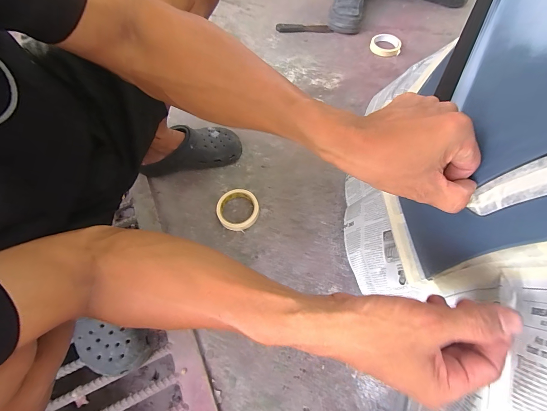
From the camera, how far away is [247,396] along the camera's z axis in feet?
1.568

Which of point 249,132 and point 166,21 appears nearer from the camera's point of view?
point 166,21

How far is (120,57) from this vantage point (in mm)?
252

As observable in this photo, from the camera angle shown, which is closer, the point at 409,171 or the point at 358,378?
the point at 409,171

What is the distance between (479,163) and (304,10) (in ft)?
3.531

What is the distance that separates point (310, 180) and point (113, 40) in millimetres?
514

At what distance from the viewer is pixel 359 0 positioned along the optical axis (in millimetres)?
974

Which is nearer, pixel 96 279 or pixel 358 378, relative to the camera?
pixel 96 279

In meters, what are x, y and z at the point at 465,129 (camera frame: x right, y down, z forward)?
(0.147, -0.058, 0.211)

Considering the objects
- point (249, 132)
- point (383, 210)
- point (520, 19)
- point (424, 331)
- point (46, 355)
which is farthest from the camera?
point (249, 132)

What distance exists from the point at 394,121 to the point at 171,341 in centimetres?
52.5

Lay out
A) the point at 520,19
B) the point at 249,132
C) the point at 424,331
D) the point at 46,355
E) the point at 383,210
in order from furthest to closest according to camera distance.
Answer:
the point at 249,132 > the point at 383,210 > the point at 46,355 > the point at 520,19 > the point at 424,331

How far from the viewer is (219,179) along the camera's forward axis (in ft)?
2.284

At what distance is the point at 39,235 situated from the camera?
25.5 cm

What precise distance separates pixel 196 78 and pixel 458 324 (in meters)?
0.283

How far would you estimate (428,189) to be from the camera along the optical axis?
0.233 m

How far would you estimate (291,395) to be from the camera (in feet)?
1.567

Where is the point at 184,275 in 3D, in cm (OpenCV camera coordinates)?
(-7.9, 6.2, 24.9)

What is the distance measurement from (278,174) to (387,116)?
47.0cm

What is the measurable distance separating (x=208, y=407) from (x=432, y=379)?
414 millimetres

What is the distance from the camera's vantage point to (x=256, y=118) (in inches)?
10.43

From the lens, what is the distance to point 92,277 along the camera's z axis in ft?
0.822

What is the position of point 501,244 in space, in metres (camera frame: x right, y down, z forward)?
(0.195, 0.033, 0.235)
